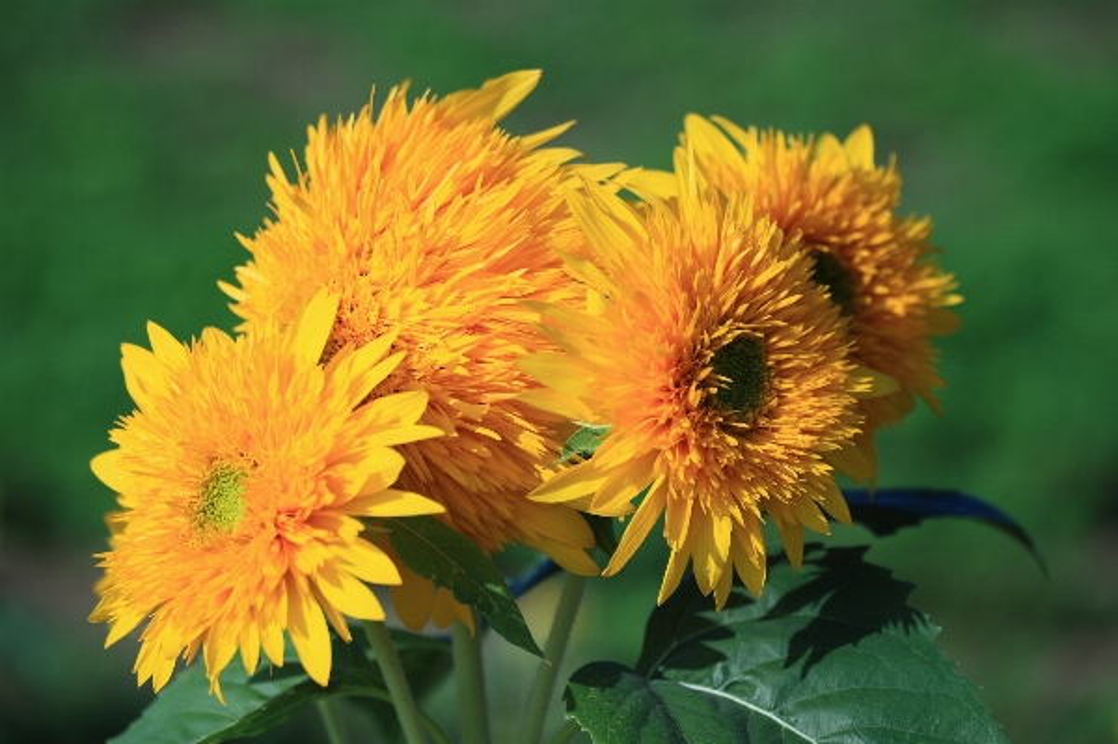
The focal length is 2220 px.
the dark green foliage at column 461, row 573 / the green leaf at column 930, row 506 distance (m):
0.25
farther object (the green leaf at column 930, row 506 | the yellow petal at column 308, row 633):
green leaf
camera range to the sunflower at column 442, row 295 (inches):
28
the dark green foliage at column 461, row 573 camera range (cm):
70
